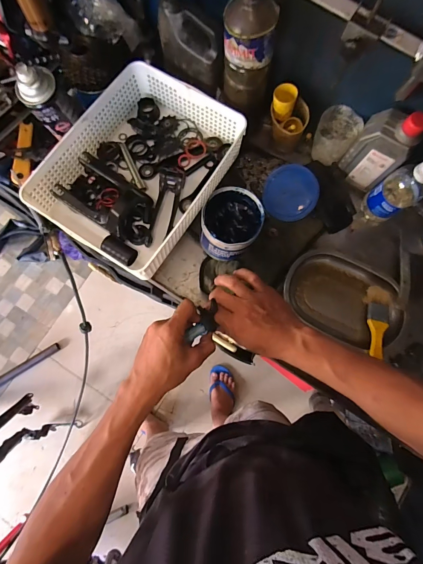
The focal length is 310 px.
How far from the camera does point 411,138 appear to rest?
18.19 inches

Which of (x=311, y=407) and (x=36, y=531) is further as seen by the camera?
(x=311, y=407)

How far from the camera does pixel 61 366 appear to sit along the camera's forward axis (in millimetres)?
1379

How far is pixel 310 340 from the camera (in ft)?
1.34

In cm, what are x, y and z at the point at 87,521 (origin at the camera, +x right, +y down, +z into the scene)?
(-13.8, 26.6, 34.9)

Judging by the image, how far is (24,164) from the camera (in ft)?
1.92

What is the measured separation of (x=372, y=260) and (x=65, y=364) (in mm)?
1296

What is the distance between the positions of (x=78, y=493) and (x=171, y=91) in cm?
63.4

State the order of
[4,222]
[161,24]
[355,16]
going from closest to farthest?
[355,16] → [161,24] → [4,222]

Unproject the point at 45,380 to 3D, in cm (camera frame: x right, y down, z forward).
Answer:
(-72.2, 43.0, 136.8)

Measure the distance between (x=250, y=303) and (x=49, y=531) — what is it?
33.6 centimetres

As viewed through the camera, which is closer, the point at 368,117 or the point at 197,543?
the point at 197,543

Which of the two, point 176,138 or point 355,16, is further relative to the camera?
point 176,138

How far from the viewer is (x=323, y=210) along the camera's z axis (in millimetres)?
593

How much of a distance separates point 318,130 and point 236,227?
0.24 metres

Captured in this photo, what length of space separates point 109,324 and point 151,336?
107.6 cm

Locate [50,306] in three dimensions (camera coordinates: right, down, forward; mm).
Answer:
(-738, 114, 1435)

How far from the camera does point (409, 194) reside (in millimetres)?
546

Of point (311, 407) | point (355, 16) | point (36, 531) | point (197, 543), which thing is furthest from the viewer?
point (311, 407)

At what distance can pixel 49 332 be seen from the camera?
1.36 metres

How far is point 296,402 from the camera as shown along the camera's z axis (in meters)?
1.32

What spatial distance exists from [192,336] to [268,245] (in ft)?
0.80

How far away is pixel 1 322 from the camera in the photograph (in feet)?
4.53
